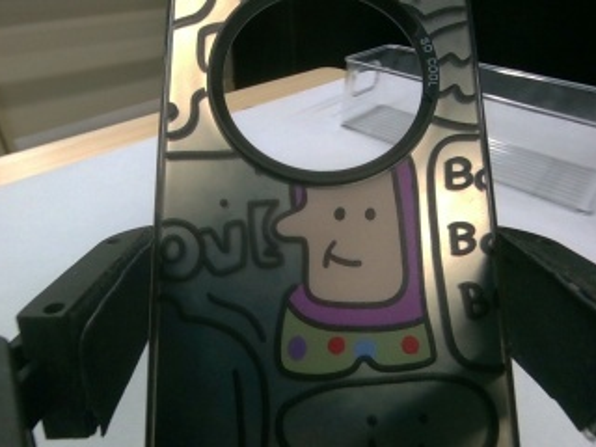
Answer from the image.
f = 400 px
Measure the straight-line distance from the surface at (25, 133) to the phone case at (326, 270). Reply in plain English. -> Between the surface at (25, 133) and the phone case at (326, 270), the distance is 156.3 cm.
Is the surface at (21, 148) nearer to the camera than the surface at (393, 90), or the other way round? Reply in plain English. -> Between the surface at (21, 148) and the surface at (393, 90), the nearer to the camera turns out to be the surface at (393, 90).
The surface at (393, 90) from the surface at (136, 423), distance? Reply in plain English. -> A straight line from the surface at (393, 90) to the surface at (136, 423) would be 36.5 cm long.
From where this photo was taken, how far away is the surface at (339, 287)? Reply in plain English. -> The distance between the camera and the surface at (339, 287) comes out to 7.9 cm.
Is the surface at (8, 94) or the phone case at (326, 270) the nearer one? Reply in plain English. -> Of the phone case at (326, 270) and the surface at (8, 94), the one nearer the lens is the phone case at (326, 270).
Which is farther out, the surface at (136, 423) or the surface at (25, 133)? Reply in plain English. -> Out of the surface at (136, 423) and the surface at (25, 133), the one further from the camera is the surface at (25, 133).
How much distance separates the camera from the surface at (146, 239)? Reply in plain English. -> Seen from the camera, the surface at (146, 239) lies at a depth of 8.2 cm.
